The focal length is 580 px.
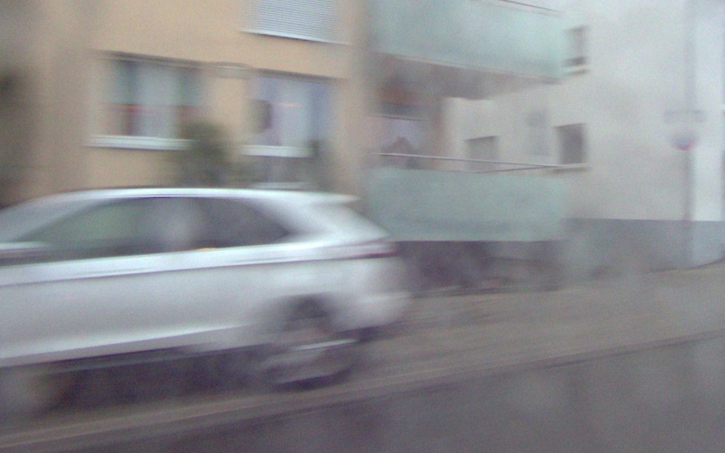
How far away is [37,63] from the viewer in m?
8.45

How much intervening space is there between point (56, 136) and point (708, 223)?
14.3m

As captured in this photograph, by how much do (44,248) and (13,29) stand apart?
4832mm

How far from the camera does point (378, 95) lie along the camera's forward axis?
1158cm

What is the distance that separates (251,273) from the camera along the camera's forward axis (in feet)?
16.2

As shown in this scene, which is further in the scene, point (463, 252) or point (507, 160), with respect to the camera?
point (507, 160)

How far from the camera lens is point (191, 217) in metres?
4.91

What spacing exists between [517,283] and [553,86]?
30.2 ft

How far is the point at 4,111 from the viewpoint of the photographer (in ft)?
25.5

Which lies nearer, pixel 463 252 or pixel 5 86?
pixel 5 86

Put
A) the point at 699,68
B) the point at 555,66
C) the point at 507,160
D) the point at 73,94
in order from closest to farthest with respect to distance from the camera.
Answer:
the point at 73,94 → the point at 555,66 → the point at 699,68 → the point at 507,160

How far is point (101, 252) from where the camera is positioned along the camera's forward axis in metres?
4.61

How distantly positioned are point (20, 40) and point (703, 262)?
47.9 feet

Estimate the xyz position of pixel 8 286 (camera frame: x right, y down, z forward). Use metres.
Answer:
(-2.40, 0.39, 4.40)

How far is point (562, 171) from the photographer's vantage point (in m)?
16.8

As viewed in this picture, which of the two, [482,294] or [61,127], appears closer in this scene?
[61,127]

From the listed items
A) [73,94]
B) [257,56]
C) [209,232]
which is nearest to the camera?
[209,232]

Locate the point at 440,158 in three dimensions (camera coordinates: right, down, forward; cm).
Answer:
(163, -136, 1195)

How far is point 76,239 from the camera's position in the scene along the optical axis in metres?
4.54

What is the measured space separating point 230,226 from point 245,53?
200 inches

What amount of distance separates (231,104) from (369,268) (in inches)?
194

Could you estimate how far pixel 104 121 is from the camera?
8.92 meters

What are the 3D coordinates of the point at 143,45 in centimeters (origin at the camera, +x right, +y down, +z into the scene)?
(-313, -253, 886)
